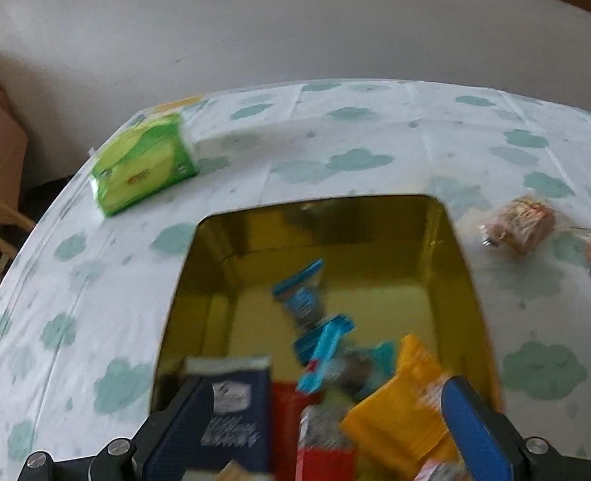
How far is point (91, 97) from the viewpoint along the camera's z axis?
50.98 inches

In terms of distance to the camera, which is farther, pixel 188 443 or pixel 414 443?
pixel 414 443

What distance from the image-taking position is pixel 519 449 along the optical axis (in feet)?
0.17

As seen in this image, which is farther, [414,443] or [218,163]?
[218,163]

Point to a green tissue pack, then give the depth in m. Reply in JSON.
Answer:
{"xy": [143, 169], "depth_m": 0.343}

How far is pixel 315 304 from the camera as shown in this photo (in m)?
0.20

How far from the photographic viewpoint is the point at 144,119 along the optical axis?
58.6 centimetres

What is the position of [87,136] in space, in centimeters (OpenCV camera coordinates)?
(-116.5, -62.0, 148.1)

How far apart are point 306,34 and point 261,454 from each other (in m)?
1.22

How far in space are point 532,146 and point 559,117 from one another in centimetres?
16.4

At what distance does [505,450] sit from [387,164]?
0.30 meters

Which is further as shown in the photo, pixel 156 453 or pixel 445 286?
pixel 445 286

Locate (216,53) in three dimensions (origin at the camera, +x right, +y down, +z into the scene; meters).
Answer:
(-0.321, -0.747, 1.104)

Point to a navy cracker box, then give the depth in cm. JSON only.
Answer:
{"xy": [230, 451], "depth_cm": 13.9}

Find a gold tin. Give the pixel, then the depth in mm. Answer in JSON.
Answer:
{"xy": [331, 228], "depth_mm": 242}

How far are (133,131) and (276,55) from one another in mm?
922

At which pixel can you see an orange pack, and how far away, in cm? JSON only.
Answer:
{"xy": [399, 413], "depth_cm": 13.2}

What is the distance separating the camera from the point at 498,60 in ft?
2.85

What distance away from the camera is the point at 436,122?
37.3 centimetres

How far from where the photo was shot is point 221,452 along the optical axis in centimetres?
13.9

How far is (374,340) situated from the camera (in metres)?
0.20
